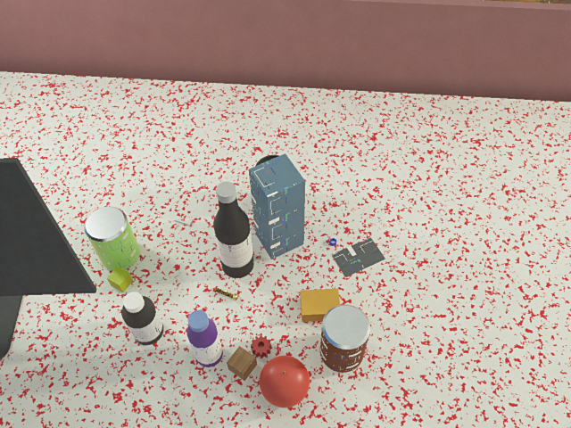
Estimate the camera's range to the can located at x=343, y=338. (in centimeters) 88.2
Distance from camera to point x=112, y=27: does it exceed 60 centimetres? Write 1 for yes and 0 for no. 1
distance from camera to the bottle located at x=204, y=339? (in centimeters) 88.7
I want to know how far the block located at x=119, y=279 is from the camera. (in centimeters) 103.6
